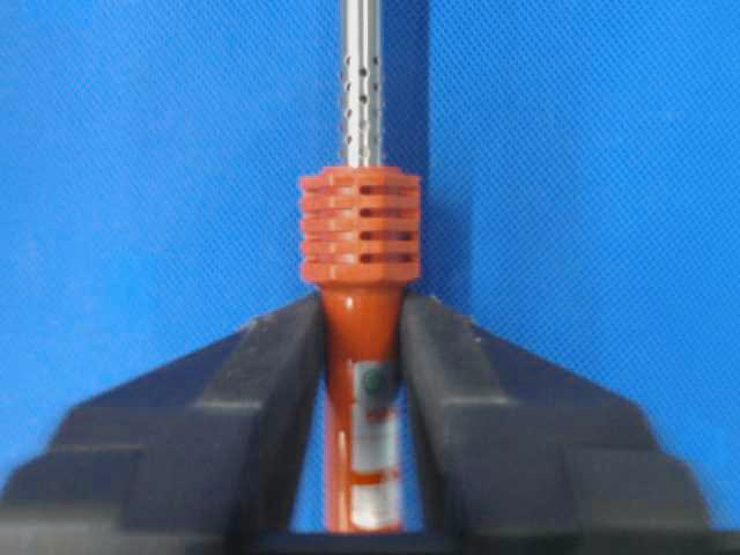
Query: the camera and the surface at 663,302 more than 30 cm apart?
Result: Nope.
